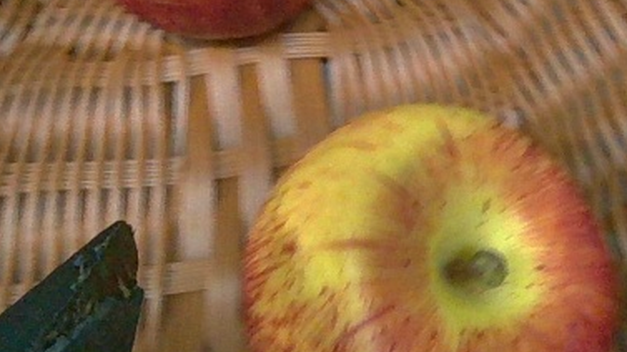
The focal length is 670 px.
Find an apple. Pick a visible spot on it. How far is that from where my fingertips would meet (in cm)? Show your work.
Where the fingertips would meet: pixel (401, 229), depth ≈ 10.2 cm
Apple: pixel (431, 278), depth ≈ 11.3 cm
Ahead = object depth − fingertip depth = 11.3 − 10.2 = 1.1 cm
Right of the fingertips ≈ 0.6 cm
Down from the fingertips ≈ 1.1 cm
Distance = √(ahead² + right² + down²) = √(1.1² + 0.6² + 1.1²) = 1.7 cm
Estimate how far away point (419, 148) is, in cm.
12.0
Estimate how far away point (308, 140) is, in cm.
18.9
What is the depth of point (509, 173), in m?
0.119
